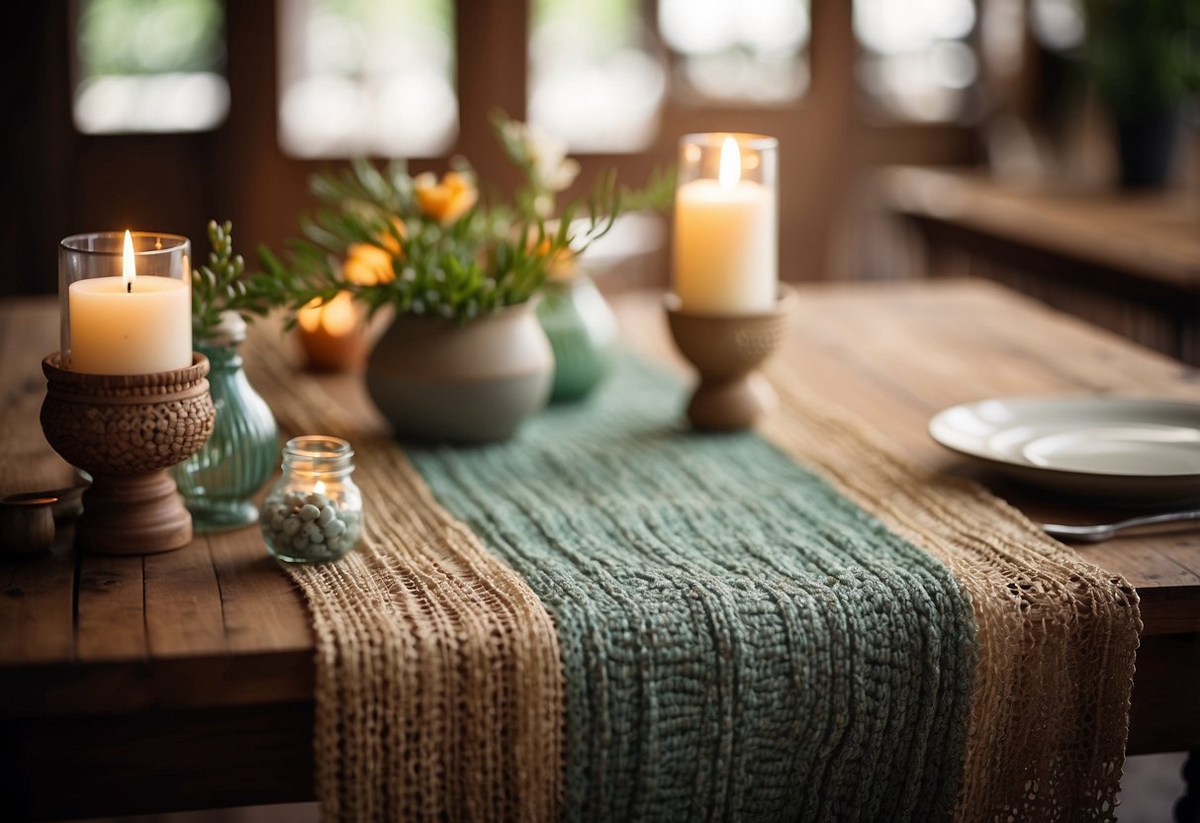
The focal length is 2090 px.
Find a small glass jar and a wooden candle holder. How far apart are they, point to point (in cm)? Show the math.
Small glass jar: at (314, 502), depth ≈ 129.6 cm
Wooden candle holder: at (130, 450), depth ≈ 127.3 cm
Offset in the image plane ≈ 11.4 cm
Depth offset = 129.6 - 127.3 = 2.3 cm
Total distance = sqrt(offset in the image plane^2 + depth offset^2) = sqrt(11.4^2 + 2.3^2) = 11.6 cm
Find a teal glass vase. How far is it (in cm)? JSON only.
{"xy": [230, 440], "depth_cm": 137.5}
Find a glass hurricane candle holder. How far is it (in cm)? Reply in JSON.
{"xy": [726, 224], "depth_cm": 158.5}
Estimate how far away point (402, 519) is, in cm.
139.3
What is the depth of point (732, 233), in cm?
158.5
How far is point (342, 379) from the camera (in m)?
1.785
